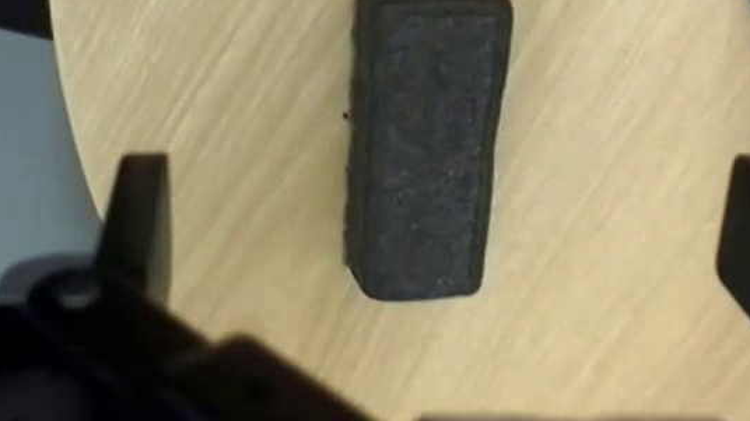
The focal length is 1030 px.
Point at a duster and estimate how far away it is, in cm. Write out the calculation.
Position in the image: (431, 129)
Opposite edges: (351, 131), (496, 138)
Span in pixels = √((496 - 351)² + (138 - 131)²) = 145 px
Physical span ≈ 5.0 cm
Distance = focal length · physical span / span in pixels = 1030 · 5.0 / 145 = 35.5 cm
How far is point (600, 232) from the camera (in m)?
0.42
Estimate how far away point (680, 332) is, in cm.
45.0
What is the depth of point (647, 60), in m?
0.39
